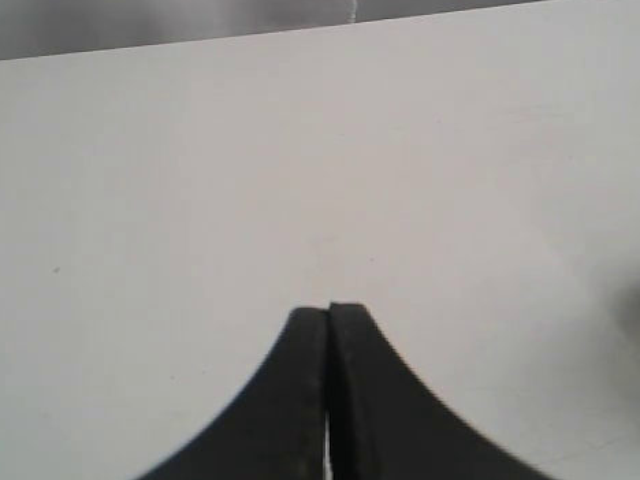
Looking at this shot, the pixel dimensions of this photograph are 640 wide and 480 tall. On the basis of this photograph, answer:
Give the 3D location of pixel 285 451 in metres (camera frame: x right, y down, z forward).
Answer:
(-0.004, 0.022, 0.071)

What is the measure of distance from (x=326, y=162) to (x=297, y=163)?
20 millimetres

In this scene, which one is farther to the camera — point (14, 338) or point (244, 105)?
point (244, 105)

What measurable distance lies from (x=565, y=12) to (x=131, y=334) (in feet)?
1.47

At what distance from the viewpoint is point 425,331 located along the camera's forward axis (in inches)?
13.63

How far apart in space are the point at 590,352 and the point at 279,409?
287 millimetres

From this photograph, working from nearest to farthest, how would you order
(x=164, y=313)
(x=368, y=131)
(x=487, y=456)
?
(x=487, y=456) < (x=164, y=313) < (x=368, y=131)

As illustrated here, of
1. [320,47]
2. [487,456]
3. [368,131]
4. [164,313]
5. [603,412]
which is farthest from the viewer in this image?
[320,47]

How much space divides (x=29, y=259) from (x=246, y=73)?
0.23 metres

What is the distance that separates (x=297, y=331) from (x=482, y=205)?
1.045ft

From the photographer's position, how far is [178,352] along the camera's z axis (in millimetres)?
367

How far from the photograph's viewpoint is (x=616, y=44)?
0.53m

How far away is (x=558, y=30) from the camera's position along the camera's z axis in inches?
21.82

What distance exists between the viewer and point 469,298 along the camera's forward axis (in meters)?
0.36

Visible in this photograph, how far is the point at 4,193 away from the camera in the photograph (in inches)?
18.99

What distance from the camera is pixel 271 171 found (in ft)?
1.50

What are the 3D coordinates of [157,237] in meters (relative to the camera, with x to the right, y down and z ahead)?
(-0.103, -0.002, 0.430)

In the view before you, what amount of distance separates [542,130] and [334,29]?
22.7 cm

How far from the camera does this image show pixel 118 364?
0.37m

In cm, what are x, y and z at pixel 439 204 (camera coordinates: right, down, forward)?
(7.3, -2.2, 41.1)

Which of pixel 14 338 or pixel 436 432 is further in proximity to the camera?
pixel 14 338

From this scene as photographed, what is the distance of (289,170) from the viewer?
0.46 metres

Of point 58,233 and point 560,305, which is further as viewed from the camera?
point 58,233
